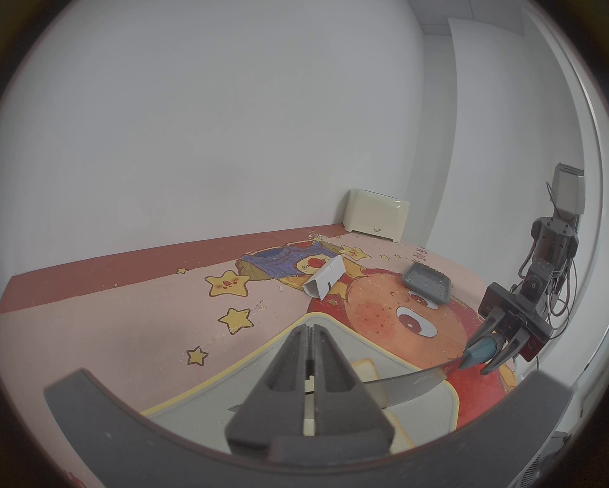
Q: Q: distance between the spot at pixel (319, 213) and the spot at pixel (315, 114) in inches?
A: 12.7 in
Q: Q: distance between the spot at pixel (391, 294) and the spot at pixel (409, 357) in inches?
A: 5.3 in
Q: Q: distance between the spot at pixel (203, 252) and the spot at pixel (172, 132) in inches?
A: 9.1 in
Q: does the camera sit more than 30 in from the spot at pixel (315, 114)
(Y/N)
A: N
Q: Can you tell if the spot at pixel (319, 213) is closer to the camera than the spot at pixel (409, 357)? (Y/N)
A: N
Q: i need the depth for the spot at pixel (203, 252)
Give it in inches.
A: 11.2 in
